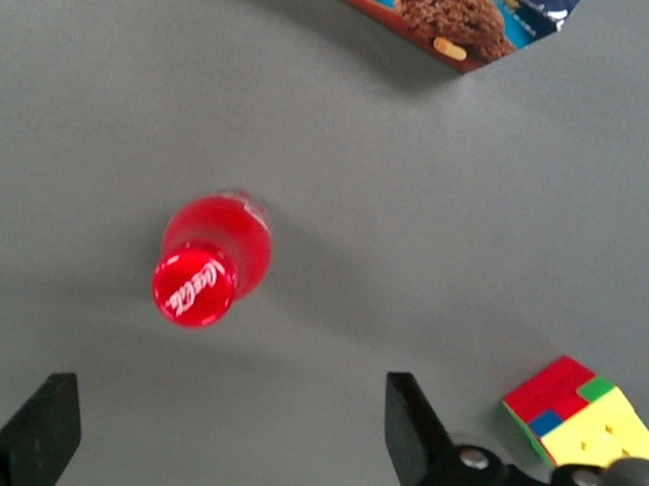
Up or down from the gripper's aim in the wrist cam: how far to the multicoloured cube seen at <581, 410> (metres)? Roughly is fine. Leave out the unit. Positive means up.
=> -0.09
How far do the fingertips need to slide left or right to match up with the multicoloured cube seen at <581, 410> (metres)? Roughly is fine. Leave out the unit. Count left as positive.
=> -0.20
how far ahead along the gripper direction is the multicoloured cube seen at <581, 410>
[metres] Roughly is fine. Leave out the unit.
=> 0.15
